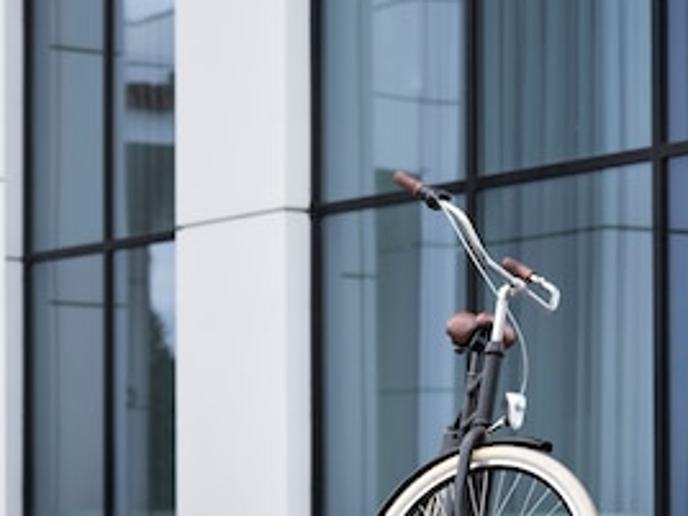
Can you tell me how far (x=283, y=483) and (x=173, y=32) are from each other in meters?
3.77

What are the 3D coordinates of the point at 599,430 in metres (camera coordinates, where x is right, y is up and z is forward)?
(1.37, -0.92, 12.62)

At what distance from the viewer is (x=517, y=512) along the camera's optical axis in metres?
6.85

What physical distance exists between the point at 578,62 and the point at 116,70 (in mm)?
5392

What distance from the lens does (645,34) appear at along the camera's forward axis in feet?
40.9

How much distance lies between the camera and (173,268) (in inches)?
651

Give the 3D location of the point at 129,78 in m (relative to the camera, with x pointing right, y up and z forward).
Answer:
(-1.56, 1.31, 17.19)

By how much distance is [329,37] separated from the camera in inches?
581

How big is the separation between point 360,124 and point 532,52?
1632mm

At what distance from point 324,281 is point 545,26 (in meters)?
2.47

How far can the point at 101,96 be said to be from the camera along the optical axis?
690 inches

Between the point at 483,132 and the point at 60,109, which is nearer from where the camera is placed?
the point at 483,132

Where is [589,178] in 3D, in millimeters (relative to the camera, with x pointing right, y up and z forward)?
(1333, 433, 12786)

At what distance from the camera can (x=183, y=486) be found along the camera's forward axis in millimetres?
15362

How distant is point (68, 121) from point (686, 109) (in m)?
6.87

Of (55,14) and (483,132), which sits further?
(55,14)

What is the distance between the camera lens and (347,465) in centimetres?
1452

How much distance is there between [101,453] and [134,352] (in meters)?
0.88

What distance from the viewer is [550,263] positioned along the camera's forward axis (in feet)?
42.7

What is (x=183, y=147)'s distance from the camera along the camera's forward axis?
15.3 meters
